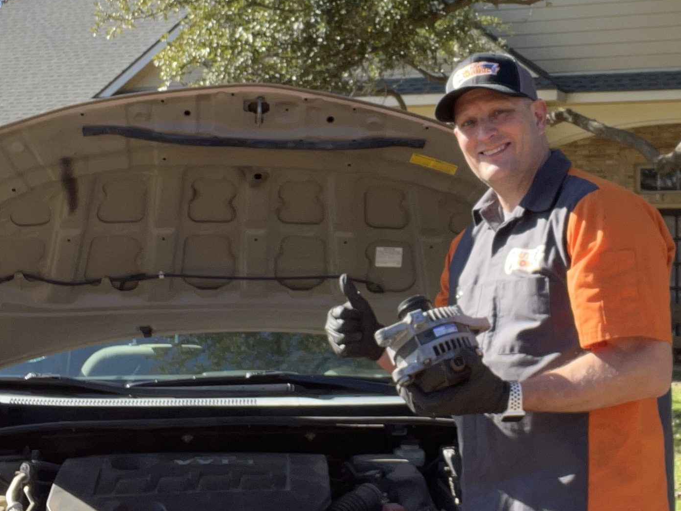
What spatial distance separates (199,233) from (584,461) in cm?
199

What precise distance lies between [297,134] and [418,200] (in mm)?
569

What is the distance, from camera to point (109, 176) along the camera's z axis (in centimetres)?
371

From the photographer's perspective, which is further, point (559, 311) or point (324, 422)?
point (324, 422)

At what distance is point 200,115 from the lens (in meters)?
3.42

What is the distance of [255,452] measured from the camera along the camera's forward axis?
11.9ft

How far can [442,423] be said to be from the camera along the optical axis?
11.5ft

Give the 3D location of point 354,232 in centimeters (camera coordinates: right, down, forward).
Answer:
(5, -8, 400)

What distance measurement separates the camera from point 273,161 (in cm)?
369

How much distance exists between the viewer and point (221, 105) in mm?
3366

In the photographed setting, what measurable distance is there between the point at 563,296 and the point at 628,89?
12842 millimetres

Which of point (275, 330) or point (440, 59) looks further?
point (440, 59)

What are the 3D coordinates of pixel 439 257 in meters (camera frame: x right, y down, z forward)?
(0.35, 0.01, 4.01)

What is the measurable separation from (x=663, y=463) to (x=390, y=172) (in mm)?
1625

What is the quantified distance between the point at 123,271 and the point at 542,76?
12.2 meters

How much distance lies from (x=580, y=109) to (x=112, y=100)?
41.9 feet

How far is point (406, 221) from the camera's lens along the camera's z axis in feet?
12.9

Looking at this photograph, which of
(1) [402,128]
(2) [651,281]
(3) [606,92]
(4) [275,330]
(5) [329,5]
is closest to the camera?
(2) [651,281]

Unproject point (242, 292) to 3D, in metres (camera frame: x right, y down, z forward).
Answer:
(-0.36, 0.14, 4.11)

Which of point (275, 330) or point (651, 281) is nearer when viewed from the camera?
point (651, 281)

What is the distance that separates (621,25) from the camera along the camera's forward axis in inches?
620

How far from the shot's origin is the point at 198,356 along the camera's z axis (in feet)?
13.2

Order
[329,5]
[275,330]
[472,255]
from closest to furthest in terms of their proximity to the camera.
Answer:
[472,255], [275,330], [329,5]
